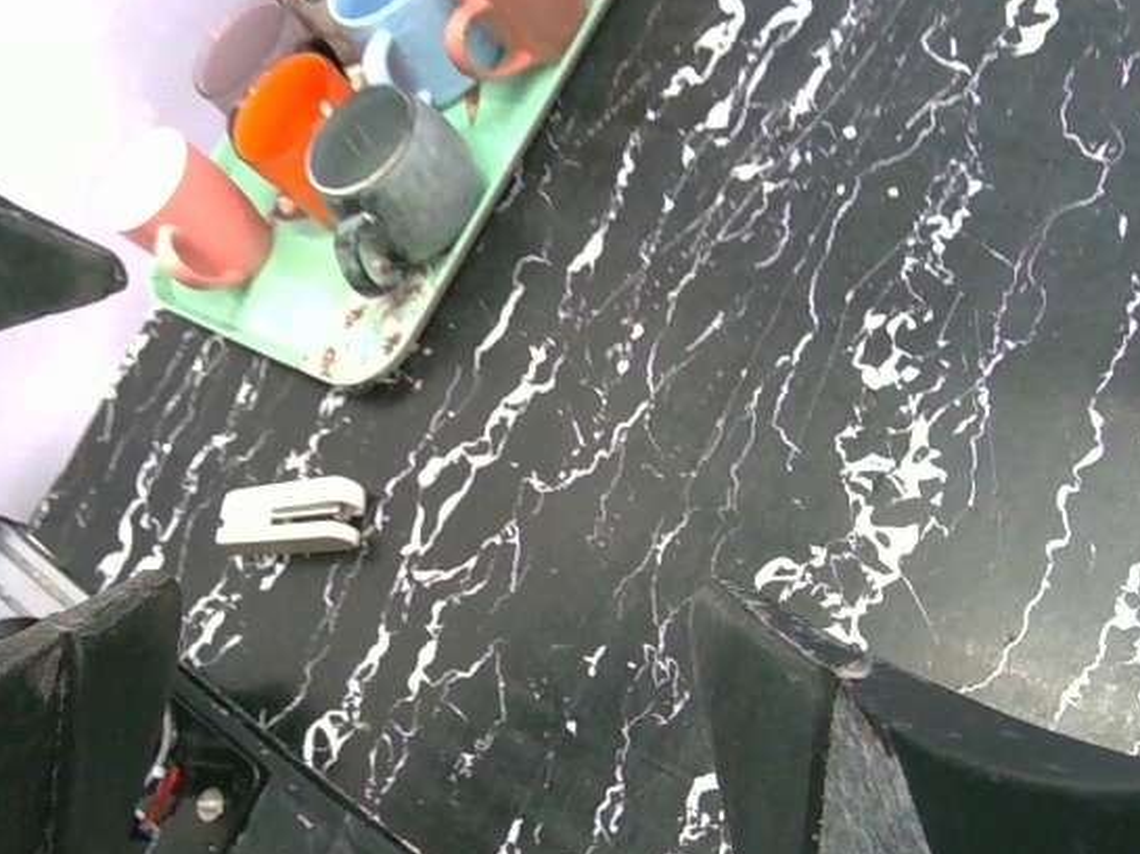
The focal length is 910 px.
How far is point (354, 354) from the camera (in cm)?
61.4
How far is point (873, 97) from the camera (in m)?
0.48
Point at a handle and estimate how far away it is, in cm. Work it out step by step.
Location: (356, 231)
Edge pixels: (341, 222), (390, 290)
Size in the image = √((390 - 341)² + (290 - 222)²) = 84 px
Real size ≈ 5.3 cm
Distance = focal length · real size / size in the image = 910 · 5.3 / 84 = 57.4 cm
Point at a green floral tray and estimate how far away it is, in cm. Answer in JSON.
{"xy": [337, 331], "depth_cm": 63.0}
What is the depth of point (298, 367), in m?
0.62
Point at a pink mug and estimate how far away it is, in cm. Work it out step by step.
Location: (178, 210)
Edge pixels: (120, 156), (254, 273)
Size in the image = √((254 - 120)² + (273 - 156)²) = 178 px
Real size ≈ 12.3 cm
Distance = focal length · real size / size in the image = 910 · 12.3 / 178 = 62.9 cm
